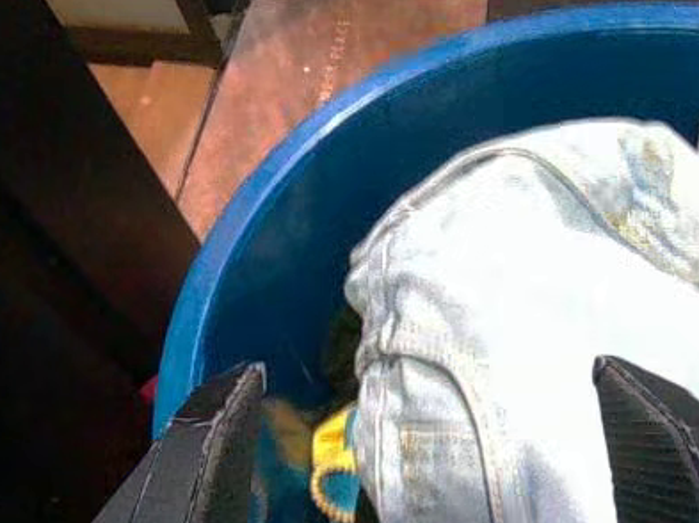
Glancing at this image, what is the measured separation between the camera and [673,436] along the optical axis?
0.287 feet

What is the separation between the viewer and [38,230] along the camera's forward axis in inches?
12.93

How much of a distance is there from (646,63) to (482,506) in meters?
0.187

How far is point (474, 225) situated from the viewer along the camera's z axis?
242 millimetres

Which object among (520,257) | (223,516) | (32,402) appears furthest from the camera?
(32,402)

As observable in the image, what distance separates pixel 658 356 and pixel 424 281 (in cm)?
7.3

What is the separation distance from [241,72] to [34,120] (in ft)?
2.413

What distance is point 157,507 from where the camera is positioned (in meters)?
0.078

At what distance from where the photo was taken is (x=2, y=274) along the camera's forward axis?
0.974ft

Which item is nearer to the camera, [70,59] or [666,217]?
[666,217]

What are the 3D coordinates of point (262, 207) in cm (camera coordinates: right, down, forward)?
(-3.1, -1.9, 26.0)

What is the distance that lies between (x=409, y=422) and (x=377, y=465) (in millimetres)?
21

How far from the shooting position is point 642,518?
0.315 ft

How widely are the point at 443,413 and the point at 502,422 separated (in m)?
0.021

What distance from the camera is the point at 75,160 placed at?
0.357 meters

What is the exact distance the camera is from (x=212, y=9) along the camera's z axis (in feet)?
3.608

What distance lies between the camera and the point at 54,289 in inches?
13.40

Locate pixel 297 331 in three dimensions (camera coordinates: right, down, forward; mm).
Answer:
(-21, 30, 303)

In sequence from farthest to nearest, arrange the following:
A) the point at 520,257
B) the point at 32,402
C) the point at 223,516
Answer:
1. the point at 32,402
2. the point at 520,257
3. the point at 223,516

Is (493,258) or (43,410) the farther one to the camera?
(43,410)

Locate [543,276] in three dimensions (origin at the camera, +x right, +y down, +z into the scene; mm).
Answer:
(60, 5, 226)

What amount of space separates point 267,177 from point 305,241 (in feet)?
0.111

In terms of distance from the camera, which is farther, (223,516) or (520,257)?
(520,257)
